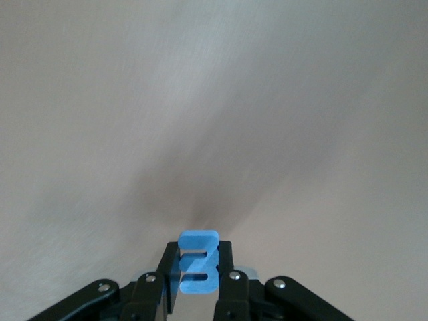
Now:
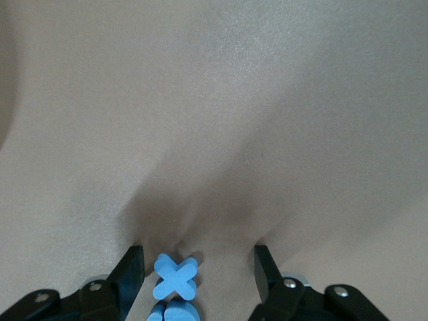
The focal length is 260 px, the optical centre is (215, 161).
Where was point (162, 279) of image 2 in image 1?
out of view
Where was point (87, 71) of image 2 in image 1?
[27, 232]
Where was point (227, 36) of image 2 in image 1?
[143, 198]
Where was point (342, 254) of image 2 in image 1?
out of view
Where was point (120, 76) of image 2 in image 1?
[57, 234]
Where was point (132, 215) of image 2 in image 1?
out of view
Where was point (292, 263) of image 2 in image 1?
out of view
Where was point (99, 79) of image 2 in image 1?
[38, 238]
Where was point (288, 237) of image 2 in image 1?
out of view
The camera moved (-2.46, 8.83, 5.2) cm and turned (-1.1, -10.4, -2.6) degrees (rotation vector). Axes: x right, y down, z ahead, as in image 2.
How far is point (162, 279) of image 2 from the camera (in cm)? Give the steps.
Same point in image 1: out of view, so can't triangulate
Depth by eye ≈ 14.8 cm
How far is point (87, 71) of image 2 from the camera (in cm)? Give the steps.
Same point in image 1: (27, 232)
Lens distortion: small
Corrected for the turn = (27, 232) rotated by (1.1, 10.4, 2.6) degrees = (89, 213)
Disparity in y = 213 − 71 = 142 px
Pixels from centre = 213 − 161 = 52 px
Depth = (focal length × move down − pixels from centre × move ahead) / disparity = (260 × 8.83 − 52 × 5.2) / 142 = (2295.8 − 270.4) / 142 = 2025.4 / 142 = 14.3 cm
